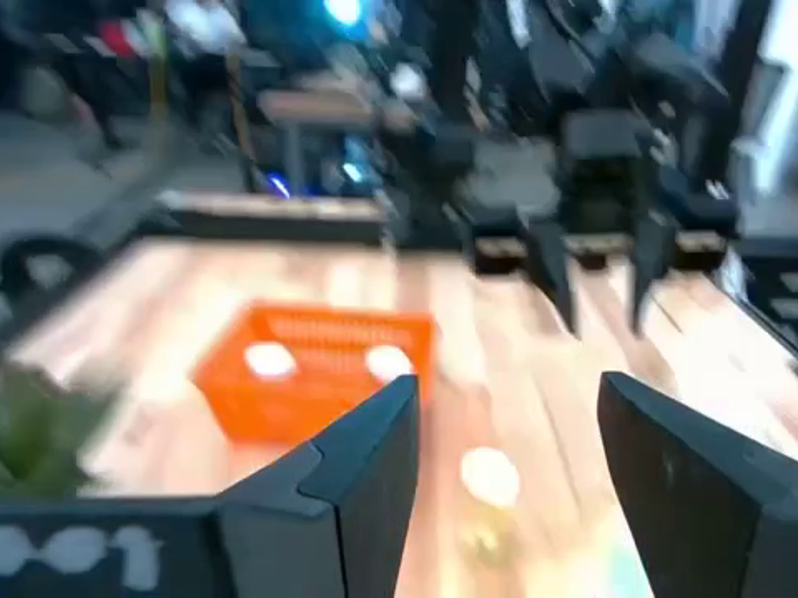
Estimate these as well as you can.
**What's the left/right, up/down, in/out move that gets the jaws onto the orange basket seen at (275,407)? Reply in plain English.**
13.5 cm left, 12.7 cm down and 20.7 cm forward.

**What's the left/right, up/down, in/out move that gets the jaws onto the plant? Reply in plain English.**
20.5 cm left, 7.4 cm down and 10.4 cm forward.

